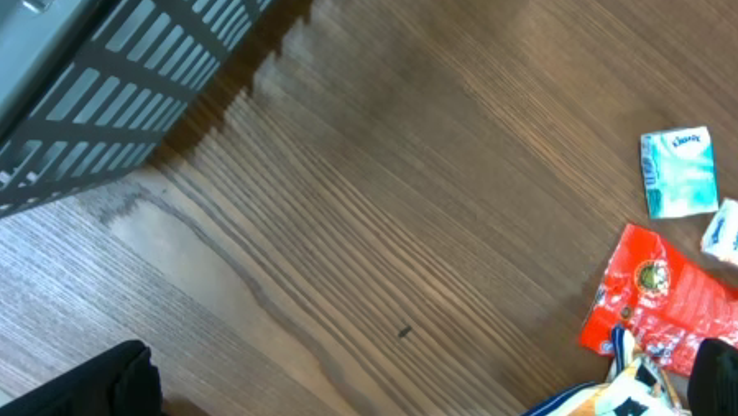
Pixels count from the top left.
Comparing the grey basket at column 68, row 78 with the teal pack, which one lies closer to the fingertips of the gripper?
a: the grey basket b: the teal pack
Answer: a
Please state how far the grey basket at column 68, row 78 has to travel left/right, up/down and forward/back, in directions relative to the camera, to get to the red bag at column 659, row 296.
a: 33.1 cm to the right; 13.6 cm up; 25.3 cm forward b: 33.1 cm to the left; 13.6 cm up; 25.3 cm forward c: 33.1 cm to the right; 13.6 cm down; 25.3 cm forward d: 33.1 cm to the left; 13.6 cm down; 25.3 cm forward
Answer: c
